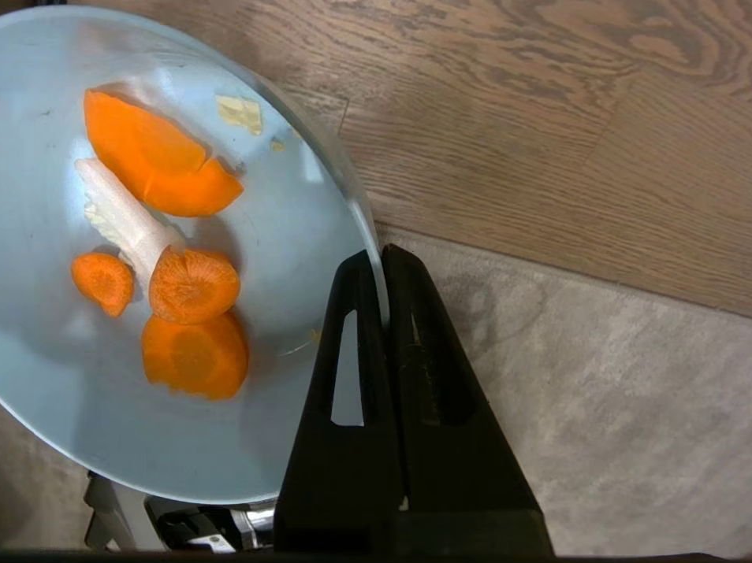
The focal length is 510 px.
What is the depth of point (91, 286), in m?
0.148
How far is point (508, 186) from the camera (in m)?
0.648
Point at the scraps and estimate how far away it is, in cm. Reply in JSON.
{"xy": [179, 261], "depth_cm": 13.9}
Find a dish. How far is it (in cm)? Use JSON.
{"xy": [13, 314], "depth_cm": 13.9}
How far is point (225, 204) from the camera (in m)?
0.139
